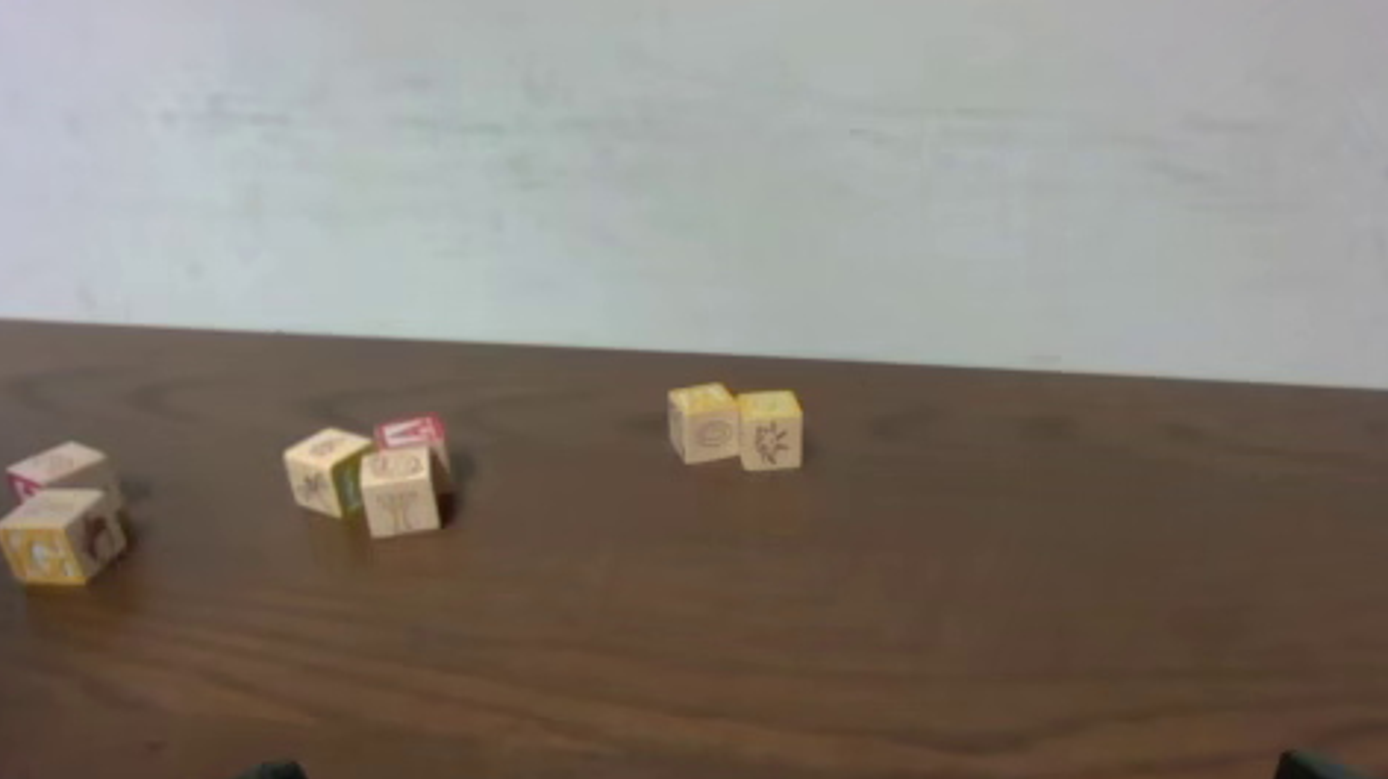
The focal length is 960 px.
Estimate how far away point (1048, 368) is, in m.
0.595
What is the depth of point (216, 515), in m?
0.447
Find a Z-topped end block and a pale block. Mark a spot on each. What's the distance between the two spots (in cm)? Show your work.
Z-topped end block: at (57, 536), depth ≈ 38.9 cm
Pale block: at (704, 415), depth ≈ 48.2 cm
Gap in the image plane ≈ 26.6 cm
Depth gap = 48.2 - 38.9 = 9.3 cm
Straight-line distance = √(gap in the image plane² + depth gap²) = √(26.6² + 9.3²) = 28.2 cm
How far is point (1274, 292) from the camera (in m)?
0.557
